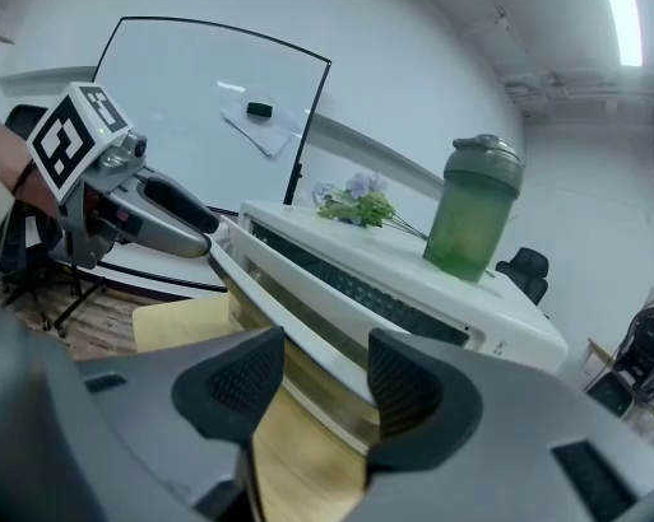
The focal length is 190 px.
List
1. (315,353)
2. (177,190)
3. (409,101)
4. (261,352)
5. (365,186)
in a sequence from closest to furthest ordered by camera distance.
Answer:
1. (261,352)
2. (315,353)
3. (177,190)
4. (365,186)
5. (409,101)

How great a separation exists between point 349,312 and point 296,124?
95.0 centimetres

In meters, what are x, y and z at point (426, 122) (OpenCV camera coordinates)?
(0.758, -1.023, 1.122)

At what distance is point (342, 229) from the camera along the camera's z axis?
25.3 centimetres

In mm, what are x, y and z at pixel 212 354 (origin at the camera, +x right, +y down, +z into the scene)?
(-42, 35, 62)

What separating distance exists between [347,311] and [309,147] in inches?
48.68

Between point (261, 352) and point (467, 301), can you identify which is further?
point (467, 301)

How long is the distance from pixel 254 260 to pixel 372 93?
4.415 feet

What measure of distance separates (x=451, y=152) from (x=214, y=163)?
1760mm

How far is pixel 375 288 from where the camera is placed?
0.182 meters

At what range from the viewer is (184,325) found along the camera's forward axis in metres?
0.341

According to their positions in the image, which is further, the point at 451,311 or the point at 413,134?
the point at 413,134

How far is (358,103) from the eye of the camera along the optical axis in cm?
93.5

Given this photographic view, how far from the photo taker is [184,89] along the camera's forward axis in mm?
528

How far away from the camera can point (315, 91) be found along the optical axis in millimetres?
716

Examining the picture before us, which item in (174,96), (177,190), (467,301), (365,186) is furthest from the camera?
(174,96)

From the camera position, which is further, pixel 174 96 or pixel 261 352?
pixel 174 96

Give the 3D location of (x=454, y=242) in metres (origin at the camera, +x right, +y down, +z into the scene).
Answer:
(0.128, -0.016, 0.172)

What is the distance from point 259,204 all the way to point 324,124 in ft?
3.483

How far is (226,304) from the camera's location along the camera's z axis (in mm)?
448

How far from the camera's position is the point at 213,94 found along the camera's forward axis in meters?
0.587

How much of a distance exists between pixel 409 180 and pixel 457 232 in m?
1.537

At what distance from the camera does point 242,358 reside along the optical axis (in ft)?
0.224
